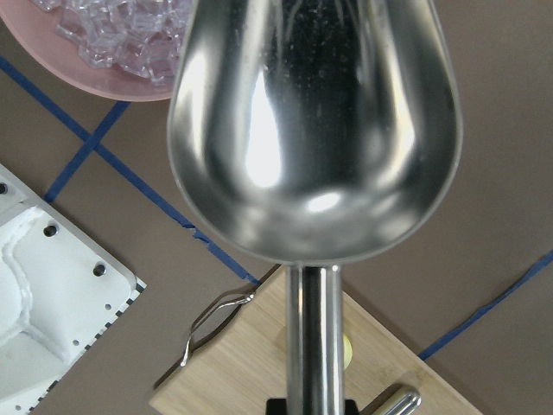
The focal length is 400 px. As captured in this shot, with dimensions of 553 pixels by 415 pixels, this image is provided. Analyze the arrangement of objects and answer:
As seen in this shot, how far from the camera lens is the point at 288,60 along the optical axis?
125 mm

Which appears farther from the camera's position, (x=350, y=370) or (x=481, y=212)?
(x=350, y=370)

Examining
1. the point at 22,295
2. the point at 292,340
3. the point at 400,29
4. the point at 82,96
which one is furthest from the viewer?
the point at 22,295

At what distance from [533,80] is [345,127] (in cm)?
31.0

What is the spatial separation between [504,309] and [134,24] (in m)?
0.425

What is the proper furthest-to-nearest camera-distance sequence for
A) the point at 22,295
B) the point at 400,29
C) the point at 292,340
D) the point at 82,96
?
the point at 22,295
the point at 82,96
the point at 400,29
the point at 292,340

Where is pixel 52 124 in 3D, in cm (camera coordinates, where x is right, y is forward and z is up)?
(-21.2, 37.6, 7.7)

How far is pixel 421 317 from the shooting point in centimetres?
41.2

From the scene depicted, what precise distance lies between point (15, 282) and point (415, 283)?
405mm

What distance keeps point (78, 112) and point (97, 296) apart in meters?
0.184

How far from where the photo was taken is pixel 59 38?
0.293 metres

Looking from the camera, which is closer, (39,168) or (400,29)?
(400,29)

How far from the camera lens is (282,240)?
0.408 feet

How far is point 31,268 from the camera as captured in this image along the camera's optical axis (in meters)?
0.404

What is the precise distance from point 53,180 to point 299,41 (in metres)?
0.351

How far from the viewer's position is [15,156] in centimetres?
38.6

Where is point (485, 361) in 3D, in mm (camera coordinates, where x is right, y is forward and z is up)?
(220, 422, -165)

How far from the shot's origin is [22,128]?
1.240ft

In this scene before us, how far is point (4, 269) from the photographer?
0.400m

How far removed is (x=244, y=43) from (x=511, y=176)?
33.1 cm

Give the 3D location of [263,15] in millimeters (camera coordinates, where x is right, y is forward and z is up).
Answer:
(-4, 127, 60)

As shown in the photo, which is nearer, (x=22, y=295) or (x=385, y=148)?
(x=385, y=148)

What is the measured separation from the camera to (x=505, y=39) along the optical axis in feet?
1.102
